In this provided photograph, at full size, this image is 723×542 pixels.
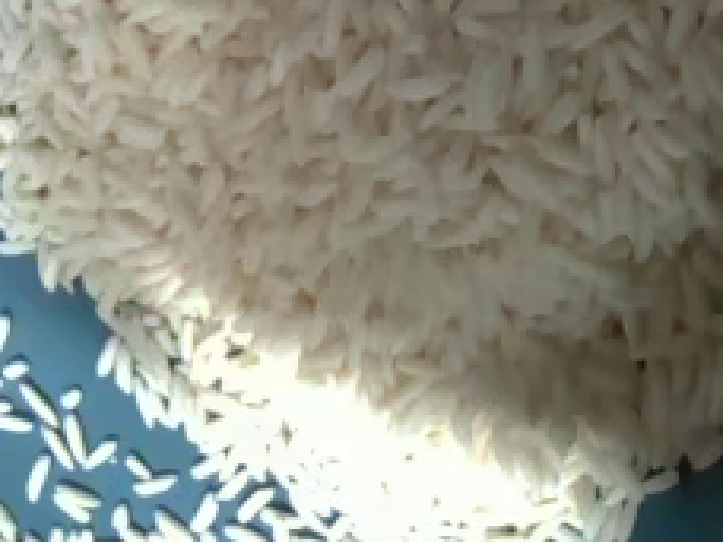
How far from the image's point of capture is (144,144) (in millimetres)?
123

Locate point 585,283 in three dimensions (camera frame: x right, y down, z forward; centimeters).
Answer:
(2.3, 0.1, 10.6)

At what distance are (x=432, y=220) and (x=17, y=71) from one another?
57 mm

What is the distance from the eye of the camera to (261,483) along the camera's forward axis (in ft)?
0.439

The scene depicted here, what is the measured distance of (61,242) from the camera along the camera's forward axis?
13.5cm

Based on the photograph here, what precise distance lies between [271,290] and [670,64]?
1.98 inches

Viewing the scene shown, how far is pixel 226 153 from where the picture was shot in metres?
0.118

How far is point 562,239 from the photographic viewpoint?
0.342 ft

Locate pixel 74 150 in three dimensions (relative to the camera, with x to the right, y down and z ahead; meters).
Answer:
(-0.033, -0.014, 0.129)

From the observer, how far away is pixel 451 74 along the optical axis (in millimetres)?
105

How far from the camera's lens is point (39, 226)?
5.36 inches

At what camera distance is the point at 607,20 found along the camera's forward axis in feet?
0.327

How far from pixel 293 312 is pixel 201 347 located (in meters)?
0.015

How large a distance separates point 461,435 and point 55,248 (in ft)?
0.187

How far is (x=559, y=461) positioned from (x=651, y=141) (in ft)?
0.127

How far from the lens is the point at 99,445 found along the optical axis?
0.142 meters

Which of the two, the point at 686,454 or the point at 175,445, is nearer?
the point at 686,454

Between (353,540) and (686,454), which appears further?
(353,540)

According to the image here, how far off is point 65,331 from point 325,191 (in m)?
0.048

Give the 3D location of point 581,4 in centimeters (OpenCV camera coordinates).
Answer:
(2.2, -2.6, 10.1)
